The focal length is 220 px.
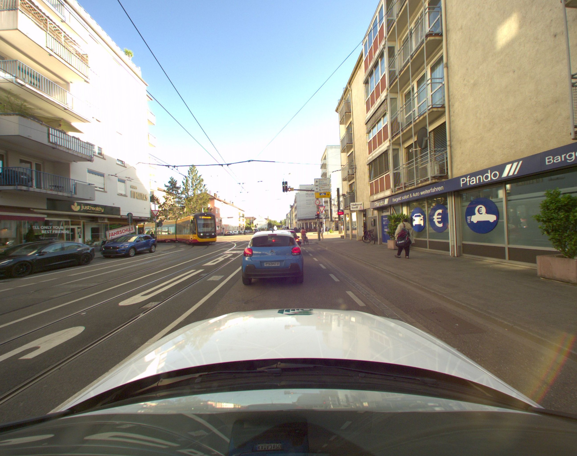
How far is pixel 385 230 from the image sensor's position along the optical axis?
46.2 feet

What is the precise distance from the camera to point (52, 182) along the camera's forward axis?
49.5ft

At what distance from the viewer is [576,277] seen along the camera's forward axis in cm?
428

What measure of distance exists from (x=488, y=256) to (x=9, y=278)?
1812 cm

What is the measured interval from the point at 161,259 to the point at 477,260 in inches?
574

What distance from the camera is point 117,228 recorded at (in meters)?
21.3

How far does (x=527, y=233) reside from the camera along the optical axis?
5.93m

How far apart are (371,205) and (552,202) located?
1021 cm

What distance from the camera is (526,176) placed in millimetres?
6275

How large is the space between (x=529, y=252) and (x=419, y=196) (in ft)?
13.9

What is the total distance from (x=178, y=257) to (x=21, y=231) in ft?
31.4

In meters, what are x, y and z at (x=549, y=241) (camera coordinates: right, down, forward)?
(5.53, 0.31, 4.65)

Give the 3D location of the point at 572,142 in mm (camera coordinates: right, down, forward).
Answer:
(6240, -1854, 4819)

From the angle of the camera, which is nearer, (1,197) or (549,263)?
(549,263)

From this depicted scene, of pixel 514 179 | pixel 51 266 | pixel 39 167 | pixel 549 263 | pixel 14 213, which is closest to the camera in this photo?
pixel 549 263

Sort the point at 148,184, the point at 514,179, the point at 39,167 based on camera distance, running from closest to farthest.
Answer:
the point at 514,179
the point at 39,167
the point at 148,184

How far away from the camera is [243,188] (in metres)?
20.0

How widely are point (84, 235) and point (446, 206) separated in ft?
83.4

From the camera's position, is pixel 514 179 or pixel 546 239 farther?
pixel 514 179

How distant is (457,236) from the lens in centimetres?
814

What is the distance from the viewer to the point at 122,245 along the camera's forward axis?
14796 mm

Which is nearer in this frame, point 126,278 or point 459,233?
point 126,278

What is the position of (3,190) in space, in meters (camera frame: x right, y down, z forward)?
(-14.93, -1.87, 11.17)
